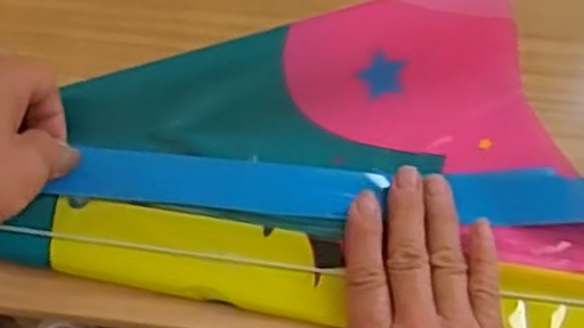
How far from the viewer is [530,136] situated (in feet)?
1.54

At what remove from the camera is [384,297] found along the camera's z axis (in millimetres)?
419

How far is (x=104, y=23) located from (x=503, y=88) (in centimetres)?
23.6

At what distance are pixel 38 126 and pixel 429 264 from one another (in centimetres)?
21.3

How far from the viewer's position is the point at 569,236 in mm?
455

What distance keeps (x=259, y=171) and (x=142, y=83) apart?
0.08m

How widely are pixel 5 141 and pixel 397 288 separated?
7.94 inches

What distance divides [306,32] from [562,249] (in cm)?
18.1

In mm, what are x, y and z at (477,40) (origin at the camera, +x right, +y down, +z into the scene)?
(103, -69, 478)

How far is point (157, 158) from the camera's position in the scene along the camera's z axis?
459 millimetres

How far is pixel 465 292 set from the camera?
0.42 m

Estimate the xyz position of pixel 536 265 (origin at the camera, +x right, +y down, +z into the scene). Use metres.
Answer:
(0.128, 0.054, 0.445)

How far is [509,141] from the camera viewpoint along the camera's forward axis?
46.9 centimetres

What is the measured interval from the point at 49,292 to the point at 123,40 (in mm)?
160

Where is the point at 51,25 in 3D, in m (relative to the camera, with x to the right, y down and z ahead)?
(-0.144, -0.083, 0.500)

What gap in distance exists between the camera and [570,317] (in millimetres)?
437

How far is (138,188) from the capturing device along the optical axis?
0.46m

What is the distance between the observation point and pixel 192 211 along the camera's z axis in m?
0.46
